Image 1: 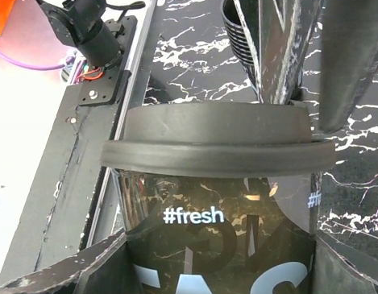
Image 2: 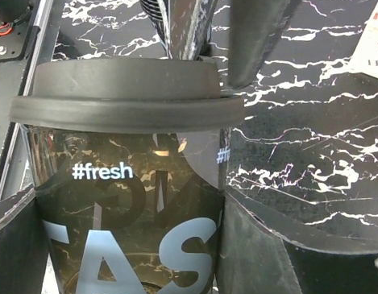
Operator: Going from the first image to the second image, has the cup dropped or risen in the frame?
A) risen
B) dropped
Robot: A
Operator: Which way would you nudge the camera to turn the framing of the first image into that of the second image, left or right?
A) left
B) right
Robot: B
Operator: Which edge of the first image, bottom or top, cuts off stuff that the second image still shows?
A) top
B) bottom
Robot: B
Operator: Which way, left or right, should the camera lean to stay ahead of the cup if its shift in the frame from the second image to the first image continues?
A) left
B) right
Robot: B
